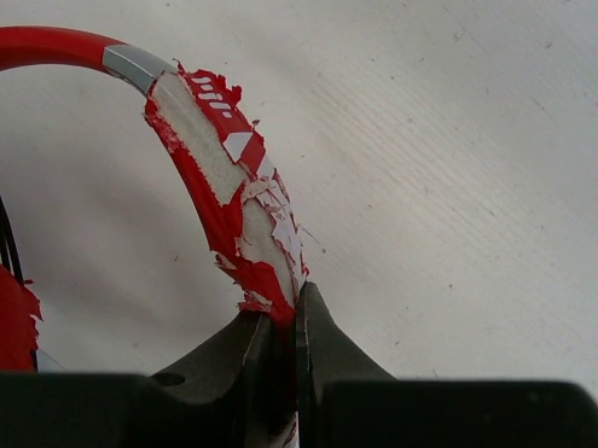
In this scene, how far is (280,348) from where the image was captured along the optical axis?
11.5cm

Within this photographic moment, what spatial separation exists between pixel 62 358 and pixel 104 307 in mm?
42

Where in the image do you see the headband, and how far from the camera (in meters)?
[224,185], 0.111 meters

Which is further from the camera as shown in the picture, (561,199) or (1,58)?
(561,199)

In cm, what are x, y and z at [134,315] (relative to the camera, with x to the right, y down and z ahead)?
(-9.4, 5.3, 27.1)

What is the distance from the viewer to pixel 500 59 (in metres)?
0.245

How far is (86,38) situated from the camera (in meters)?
0.116

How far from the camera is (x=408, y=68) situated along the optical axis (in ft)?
0.813

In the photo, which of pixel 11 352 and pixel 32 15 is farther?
pixel 32 15

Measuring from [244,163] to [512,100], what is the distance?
19.0 cm

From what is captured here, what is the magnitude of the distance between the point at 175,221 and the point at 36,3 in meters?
0.136

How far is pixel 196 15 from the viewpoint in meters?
0.251

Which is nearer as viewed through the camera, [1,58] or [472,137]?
[1,58]

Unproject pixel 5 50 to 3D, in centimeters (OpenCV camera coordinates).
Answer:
(-7.3, -4.3, 12.0)

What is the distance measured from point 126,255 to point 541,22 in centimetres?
25.4

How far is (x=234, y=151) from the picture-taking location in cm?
11.2

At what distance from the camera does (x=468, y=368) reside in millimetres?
263

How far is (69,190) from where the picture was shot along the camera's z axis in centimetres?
26.5
